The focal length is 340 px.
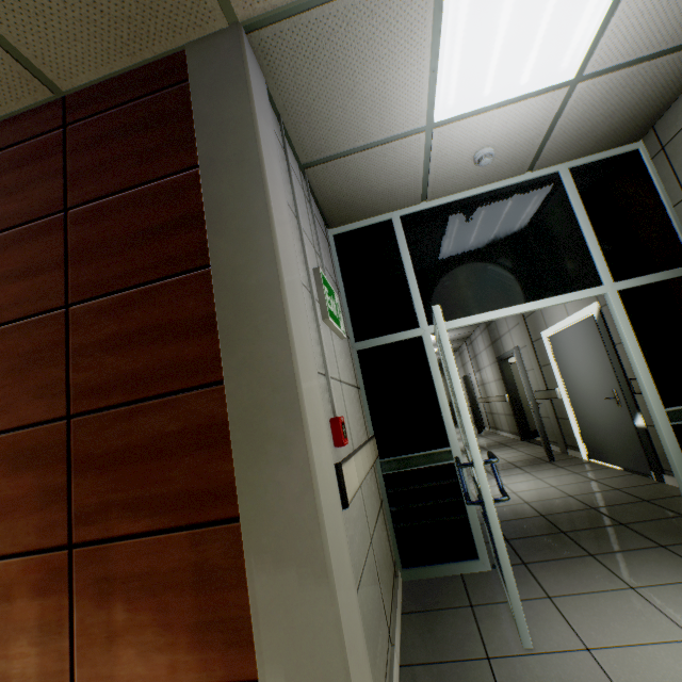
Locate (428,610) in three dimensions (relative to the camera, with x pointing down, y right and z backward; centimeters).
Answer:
(186, 61, -236)

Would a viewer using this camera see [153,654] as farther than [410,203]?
No

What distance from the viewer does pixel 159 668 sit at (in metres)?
1.18

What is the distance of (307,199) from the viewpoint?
268 cm

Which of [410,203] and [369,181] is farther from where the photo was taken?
[410,203]

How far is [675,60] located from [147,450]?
13.0 feet

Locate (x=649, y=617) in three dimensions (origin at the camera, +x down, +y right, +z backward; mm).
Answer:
(1532, 1710, -1890)

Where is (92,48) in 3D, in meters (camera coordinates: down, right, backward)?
(-1.39, -1.19, -1.62)

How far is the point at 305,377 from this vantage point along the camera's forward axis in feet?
4.36

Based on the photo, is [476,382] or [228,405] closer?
[228,405]

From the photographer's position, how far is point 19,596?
52.5 inches

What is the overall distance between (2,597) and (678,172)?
503cm

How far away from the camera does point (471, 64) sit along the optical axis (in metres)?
2.08

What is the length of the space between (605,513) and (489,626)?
213cm

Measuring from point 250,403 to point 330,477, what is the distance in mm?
440

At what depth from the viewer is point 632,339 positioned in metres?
2.83

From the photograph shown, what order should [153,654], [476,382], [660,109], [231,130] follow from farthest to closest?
[476,382] → [660,109] → [231,130] → [153,654]

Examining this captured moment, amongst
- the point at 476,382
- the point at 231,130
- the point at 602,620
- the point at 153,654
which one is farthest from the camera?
the point at 476,382

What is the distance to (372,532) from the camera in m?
2.15

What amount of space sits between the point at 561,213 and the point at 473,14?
1985 mm

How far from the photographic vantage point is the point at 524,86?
231 centimetres

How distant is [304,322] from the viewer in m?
1.52

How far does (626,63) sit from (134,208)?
3219 millimetres
